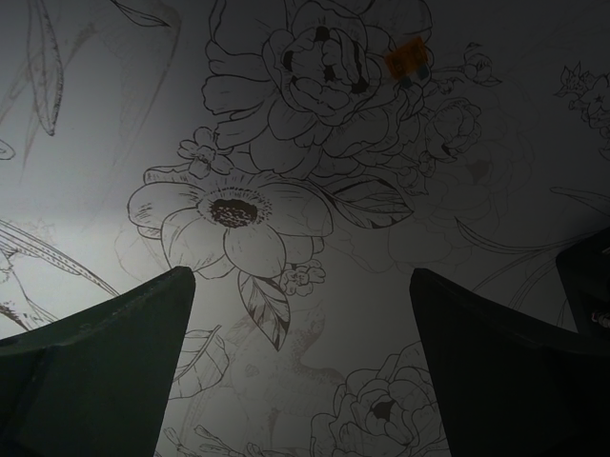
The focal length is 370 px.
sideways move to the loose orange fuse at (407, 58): Right by 5cm
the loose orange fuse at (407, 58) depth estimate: 17cm
